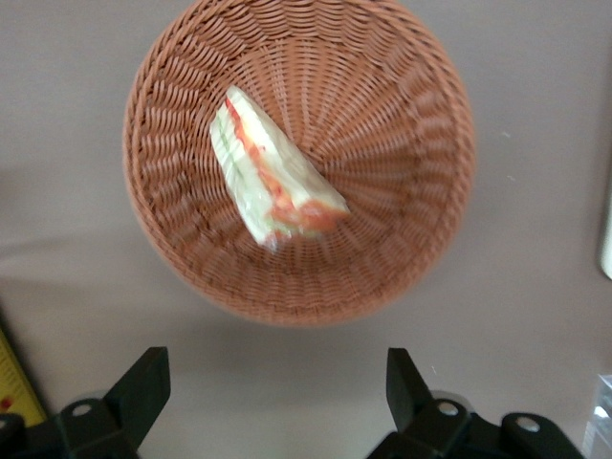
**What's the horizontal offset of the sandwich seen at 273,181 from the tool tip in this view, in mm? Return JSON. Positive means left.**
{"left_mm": 12}

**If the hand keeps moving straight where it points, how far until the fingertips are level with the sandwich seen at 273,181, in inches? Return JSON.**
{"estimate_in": 4.1}

